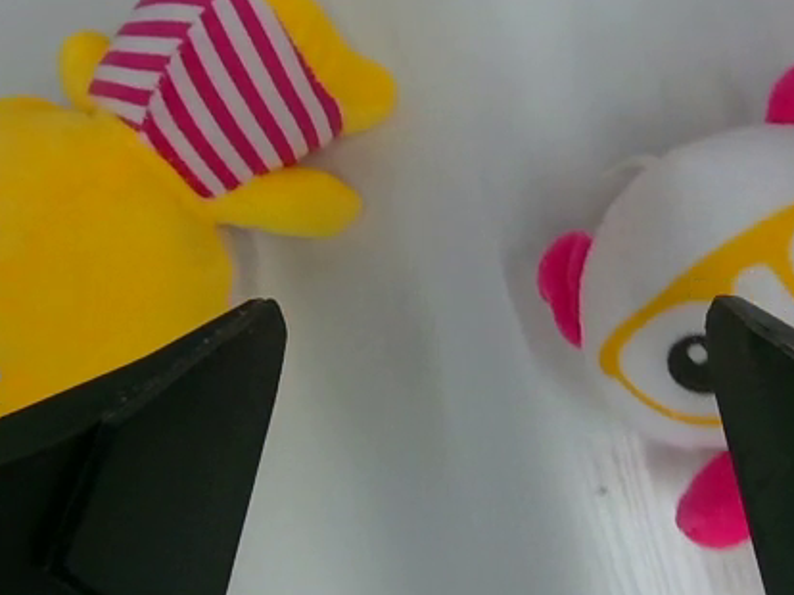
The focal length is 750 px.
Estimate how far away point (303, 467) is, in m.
0.304
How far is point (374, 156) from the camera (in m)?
0.319
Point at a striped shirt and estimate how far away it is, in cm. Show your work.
Location: (202, 71)
Endpoints: (136, 7), (292, 163)
Span in pixels = √((292 − 136)² + (163 − 7)²) = 221 px
True span ≈ 7.5 cm
Depth = focal length × true span ÷ span in pixels = 750 × 7.5 ÷ 221 = 25.5 cm
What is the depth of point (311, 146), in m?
0.286
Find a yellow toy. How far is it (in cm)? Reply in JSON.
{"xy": [62, 250], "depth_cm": 23.9}
